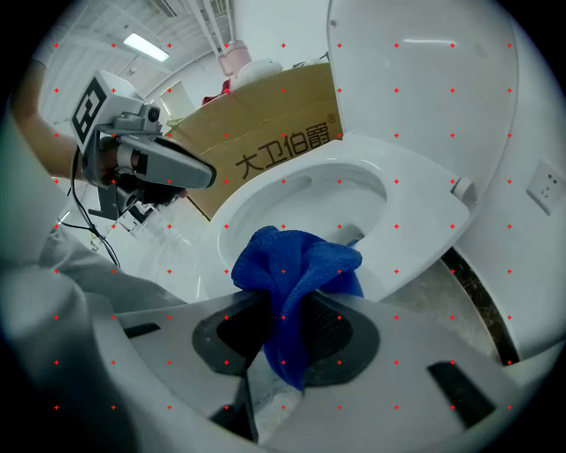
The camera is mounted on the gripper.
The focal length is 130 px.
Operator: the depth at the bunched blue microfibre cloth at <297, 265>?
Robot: around 10.5 cm
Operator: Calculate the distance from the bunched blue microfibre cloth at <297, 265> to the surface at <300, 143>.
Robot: around 44.7 cm
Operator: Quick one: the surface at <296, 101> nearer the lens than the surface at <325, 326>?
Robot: nope
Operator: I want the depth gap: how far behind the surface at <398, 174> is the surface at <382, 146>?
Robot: around 4.7 cm
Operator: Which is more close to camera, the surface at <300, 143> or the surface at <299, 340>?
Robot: the surface at <299, 340>
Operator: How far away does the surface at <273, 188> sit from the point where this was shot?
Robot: around 33.8 cm
